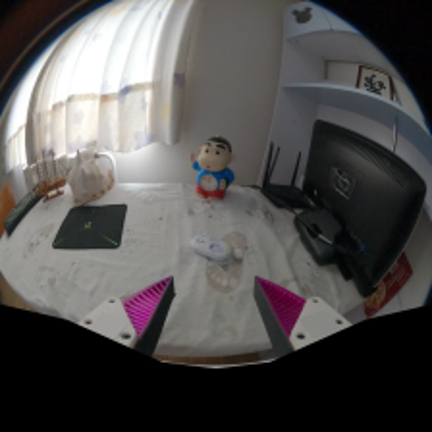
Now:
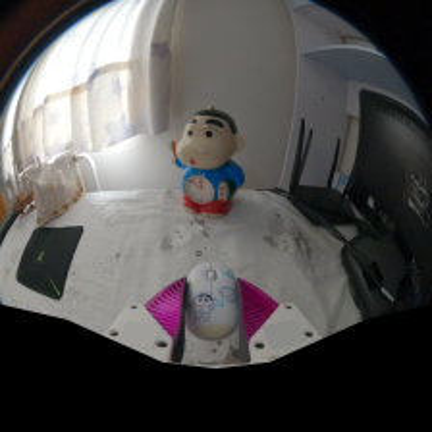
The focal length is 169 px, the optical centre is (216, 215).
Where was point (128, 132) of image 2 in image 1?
[148, 139]
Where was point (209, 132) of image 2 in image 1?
[217, 151]
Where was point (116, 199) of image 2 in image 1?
[146, 188]
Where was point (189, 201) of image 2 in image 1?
[201, 190]
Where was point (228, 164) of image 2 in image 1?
[226, 169]
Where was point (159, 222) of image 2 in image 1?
[183, 202]
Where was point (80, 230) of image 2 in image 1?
[124, 206]
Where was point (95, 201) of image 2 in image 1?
[128, 189]
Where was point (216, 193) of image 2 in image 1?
[219, 185]
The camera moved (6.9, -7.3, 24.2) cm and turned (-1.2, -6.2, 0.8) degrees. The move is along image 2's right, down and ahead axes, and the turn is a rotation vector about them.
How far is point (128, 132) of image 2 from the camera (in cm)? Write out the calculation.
Match in image 1: (148, 139)
Lens distortion: too large to triangulate
Depth ≈ 51.2 cm
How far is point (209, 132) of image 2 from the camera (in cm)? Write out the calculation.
Match in image 1: (217, 151)
Lens distortion: too large to triangulate
Depth ≈ 26.0 cm
